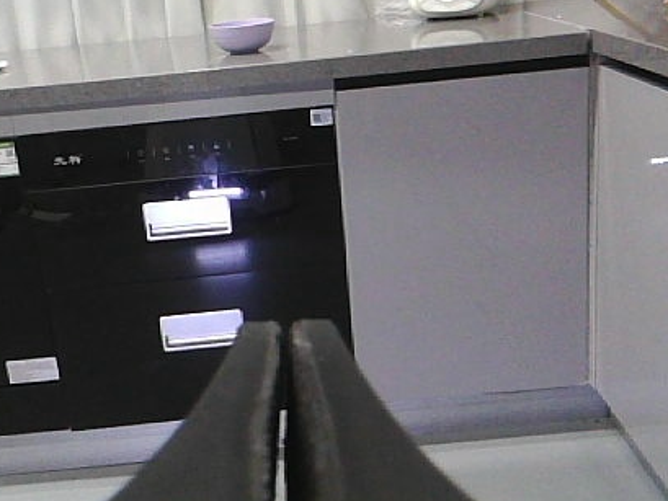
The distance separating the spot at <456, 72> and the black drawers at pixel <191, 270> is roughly 0.60 m.
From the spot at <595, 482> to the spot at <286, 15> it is 1.19 m.
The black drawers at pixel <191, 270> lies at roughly 1.51 m from the camera.
